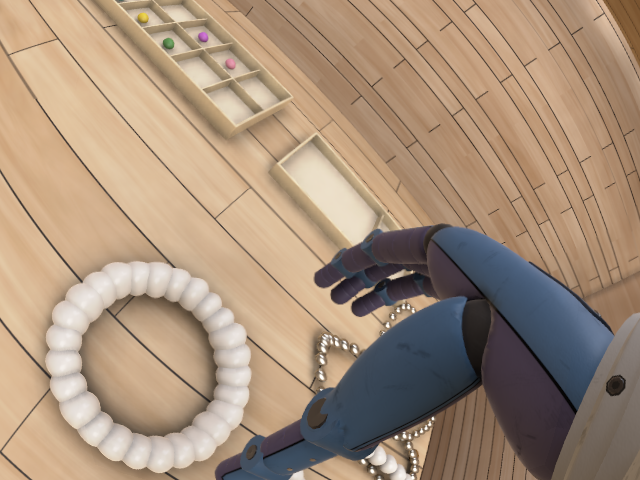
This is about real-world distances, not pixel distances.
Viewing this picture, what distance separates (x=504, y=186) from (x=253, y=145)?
915 millimetres

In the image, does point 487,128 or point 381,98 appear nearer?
point 487,128

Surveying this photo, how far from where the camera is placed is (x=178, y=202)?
38.1 cm

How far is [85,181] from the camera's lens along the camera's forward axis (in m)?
0.30

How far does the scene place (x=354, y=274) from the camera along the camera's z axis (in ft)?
0.68

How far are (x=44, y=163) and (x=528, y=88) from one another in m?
1.16

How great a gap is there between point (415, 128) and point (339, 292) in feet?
3.20

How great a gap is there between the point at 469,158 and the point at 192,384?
3.484 ft

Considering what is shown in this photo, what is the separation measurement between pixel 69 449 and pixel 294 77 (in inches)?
31.01

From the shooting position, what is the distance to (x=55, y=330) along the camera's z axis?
209mm

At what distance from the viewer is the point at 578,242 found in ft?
3.32

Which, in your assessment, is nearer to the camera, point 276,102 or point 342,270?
point 342,270

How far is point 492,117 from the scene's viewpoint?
0.92m

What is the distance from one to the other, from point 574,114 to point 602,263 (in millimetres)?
633

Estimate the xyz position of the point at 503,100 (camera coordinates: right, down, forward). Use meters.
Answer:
(0.579, -0.440, 0.876)

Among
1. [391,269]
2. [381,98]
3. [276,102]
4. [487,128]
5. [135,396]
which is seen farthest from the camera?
[381,98]

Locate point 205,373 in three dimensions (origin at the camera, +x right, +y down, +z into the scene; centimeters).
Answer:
(-11.9, 13.9, 31.3)

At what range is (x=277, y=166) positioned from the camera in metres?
0.50

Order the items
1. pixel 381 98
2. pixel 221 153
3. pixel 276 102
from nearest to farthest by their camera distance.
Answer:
pixel 221 153
pixel 276 102
pixel 381 98

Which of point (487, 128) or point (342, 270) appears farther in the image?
point (487, 128)

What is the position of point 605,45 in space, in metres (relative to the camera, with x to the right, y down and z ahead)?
(0.868, -0.591, 0.618)

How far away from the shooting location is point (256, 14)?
992mm

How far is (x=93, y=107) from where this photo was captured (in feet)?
1.12
